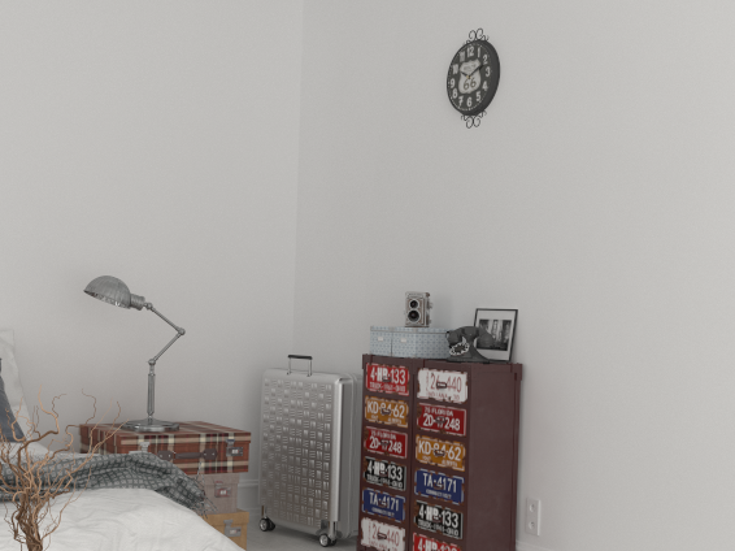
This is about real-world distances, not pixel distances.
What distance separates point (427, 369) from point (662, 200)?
3.91ft

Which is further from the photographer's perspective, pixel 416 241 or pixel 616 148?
pixel 416 241

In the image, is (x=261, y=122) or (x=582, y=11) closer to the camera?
(x=582, y=11)

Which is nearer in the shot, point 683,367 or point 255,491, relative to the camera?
point 683,367

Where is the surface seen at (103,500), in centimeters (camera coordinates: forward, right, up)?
(338, -79, -67)

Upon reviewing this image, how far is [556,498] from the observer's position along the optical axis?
15.0 ft

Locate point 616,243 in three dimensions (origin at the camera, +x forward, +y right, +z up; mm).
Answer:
(4387, 919, 117)

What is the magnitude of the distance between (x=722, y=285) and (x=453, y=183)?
4.92 feet

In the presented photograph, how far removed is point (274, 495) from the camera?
5.70 m

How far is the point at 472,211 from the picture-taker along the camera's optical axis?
5067 mm

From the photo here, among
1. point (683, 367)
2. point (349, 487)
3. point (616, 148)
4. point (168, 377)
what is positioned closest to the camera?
point (683, 367)

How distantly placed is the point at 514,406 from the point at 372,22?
7.01 feet

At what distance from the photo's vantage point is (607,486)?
436cm

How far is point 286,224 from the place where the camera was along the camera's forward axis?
6.22 metres

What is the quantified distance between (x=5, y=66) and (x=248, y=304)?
1.73 metres

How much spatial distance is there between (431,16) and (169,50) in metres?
1.38

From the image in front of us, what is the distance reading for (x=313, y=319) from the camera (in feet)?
19.9

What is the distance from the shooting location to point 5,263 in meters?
5.33

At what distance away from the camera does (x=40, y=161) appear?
17.8 ft

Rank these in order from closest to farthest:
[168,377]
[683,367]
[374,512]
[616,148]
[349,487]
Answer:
1. [683,367]
2. [616,148]
3. [374,512]
4. [349,487]
5. [168,377]

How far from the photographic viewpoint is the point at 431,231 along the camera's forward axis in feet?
17.4

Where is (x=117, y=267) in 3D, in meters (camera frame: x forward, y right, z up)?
(5.65, -1.24, 0.04)

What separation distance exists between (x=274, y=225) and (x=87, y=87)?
4.08ft
